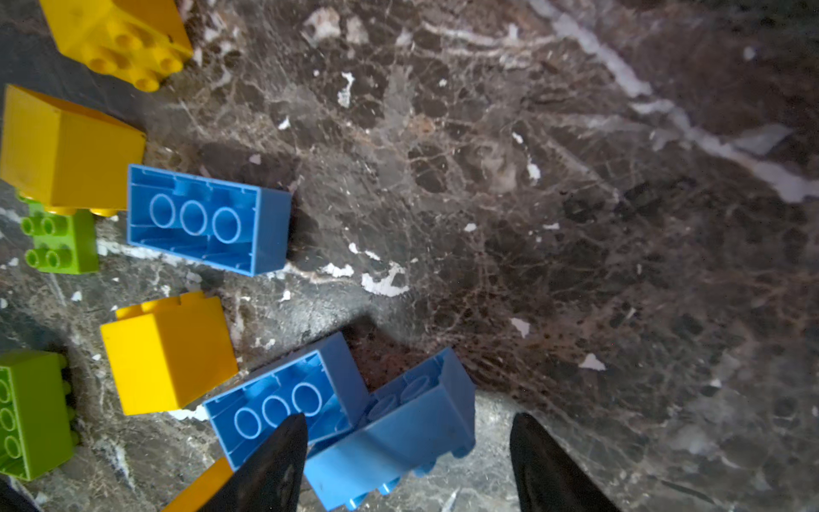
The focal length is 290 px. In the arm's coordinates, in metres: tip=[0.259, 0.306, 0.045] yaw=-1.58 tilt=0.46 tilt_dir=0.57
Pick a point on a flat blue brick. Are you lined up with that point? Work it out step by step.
Flat blue brick: at (284, 399)
Where the gripper would land: (403, 428)
Offset right in the image ≈ -0.053 m
Offset up in the image ≈ -0.002 m
Image right, in the arm's axes = (cos(yaw), sin(yaw)) = (cos(-1.58), sin(-1.58)) = (-0.009, -1.000)
Image up, in the arm's axes = (-sin(yaw), cos(yaw)) = (1.000, -0.009)
Move = offset right * image right + offset up * image up = -0.053 * (-0.009, -1.000) + (-0.002) * (1.000, -0.009) = (-0.002, 0.053) m
New position = tip + move = (0.259, 0.306) + (-0.002, 0.053) = (0.257, 0.359) m
Distance to move = sqrt((-0.002)^2 + 0.053^2) = 0.053 m
Lined up (within 0.02 m)? 0.053 >= 0.02, so no
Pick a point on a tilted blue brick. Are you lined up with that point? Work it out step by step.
Tilted blue brick: at (421, 399)
Where the gripper would land: (403, 428)
Offset right in the image ≈ 0.006 m
Offset up in the image ≈ 0.011 m
Image right, in the arm's axes = (cos(yaw), sin(yaw)) = (cos(-1.58), sin(-1.58)) = (-0.009, -1.000)
Image up, in the arm's axes = (-sin(yaw), cos(yaw)) = (1.000, -0.009)
Move = offset right * image right + offset up * image up = 0.006 * (-0.009, -1.000) + 0.011 * (1.000, -0.009) = (0.011, -0.006) m
New position = tip + move = (0.259, 0.306) + (0.011, -0.006) = (0.270, 0.300) m
Distance to move = sqrt(0.011^2 + (-0.006)^2) = 0.013 m
Lined up (within 0.02 m)? 0.013 < 0.02, so yes
